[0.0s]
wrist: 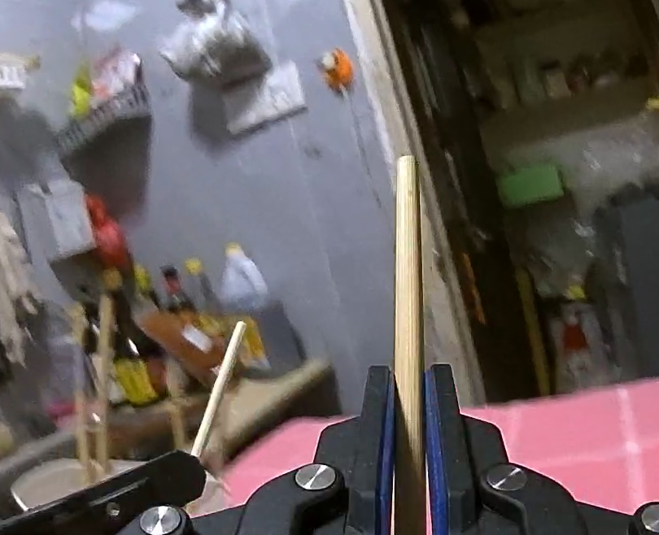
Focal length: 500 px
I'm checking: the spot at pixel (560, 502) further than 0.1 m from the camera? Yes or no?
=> no
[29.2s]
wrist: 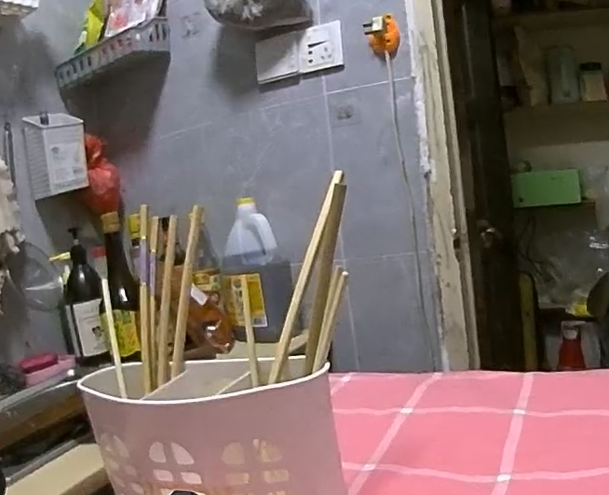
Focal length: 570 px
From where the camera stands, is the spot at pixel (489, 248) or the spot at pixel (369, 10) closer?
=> the spot at pixel (369, 10)
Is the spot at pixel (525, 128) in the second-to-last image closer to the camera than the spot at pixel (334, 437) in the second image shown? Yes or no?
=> no
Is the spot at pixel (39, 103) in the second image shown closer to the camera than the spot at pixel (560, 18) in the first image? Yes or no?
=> yes
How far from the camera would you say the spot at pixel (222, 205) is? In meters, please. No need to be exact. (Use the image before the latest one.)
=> 1.0 m
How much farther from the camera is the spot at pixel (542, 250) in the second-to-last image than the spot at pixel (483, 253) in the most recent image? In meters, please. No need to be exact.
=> 0.3 m
